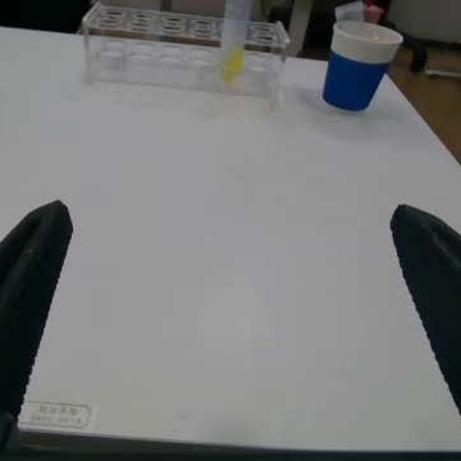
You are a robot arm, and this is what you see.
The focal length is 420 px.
Operator: What's the span of the cup @ (364, 42) along its longest direction?
Robot: ~10.1 cm.
